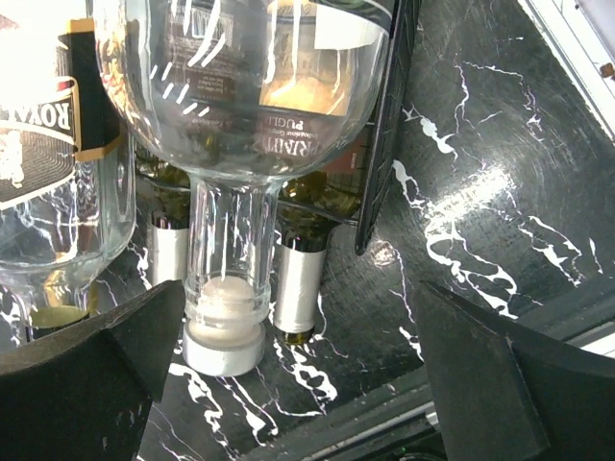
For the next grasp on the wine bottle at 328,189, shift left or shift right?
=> Right
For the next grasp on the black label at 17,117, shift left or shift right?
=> Left
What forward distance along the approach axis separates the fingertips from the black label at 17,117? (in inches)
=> 1.8 in
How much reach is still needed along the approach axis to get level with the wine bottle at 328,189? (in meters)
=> 0.087 m
